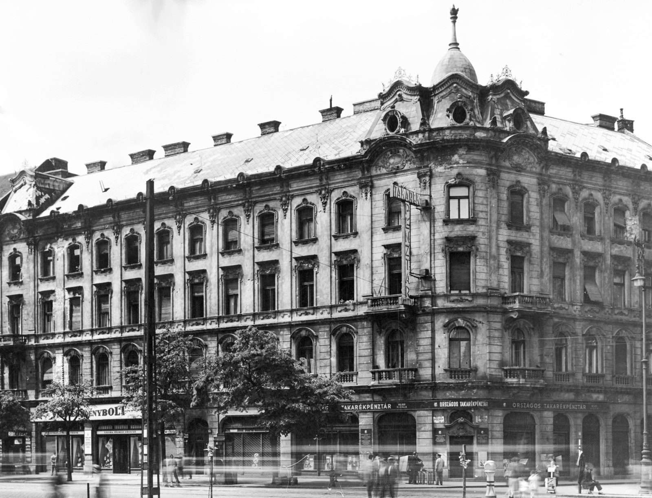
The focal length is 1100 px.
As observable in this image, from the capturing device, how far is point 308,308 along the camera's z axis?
193 ft

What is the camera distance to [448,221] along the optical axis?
179 ft

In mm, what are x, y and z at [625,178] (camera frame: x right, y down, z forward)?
(16580, -3911, 61000)

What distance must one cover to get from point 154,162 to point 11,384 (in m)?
17.4

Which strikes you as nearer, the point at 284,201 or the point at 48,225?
the point at 284,201

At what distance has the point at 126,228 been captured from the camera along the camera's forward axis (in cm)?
6744

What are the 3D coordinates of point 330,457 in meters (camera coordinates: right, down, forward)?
(0.22, 10.60, 56.06)

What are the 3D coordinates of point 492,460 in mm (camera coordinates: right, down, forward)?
(7916, 10043, 52312)

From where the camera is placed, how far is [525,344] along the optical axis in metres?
55.3

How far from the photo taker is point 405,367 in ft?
179

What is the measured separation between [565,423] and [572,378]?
7.76 ft

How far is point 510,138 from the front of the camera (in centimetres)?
5509

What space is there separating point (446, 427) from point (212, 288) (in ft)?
55.4

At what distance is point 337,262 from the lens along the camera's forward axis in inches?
2274

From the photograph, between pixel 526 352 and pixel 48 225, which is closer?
pixel 526 352

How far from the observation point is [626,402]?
59.6m

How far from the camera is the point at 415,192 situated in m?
54.9

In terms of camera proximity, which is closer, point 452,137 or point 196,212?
point 452,137

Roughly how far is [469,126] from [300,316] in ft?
44.7

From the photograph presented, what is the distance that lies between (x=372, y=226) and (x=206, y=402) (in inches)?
491

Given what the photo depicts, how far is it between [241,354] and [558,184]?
759 inches
